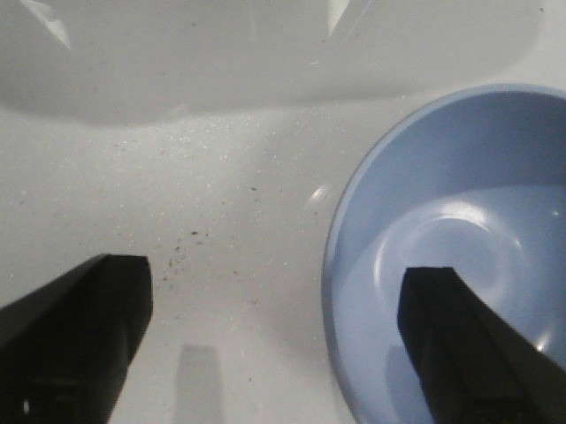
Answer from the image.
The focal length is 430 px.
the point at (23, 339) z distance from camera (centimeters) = 7.1
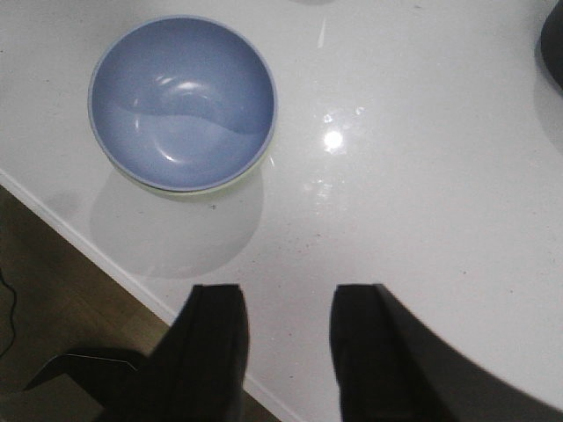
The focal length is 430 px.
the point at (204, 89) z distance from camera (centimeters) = 37.3
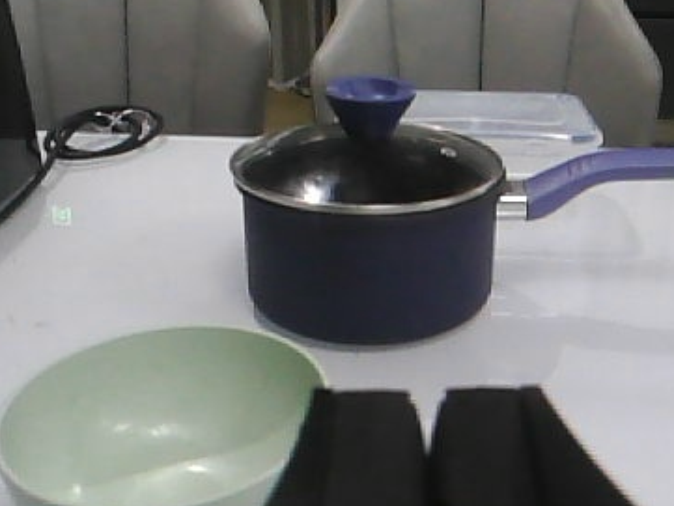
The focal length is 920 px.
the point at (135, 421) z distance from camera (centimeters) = 47.6
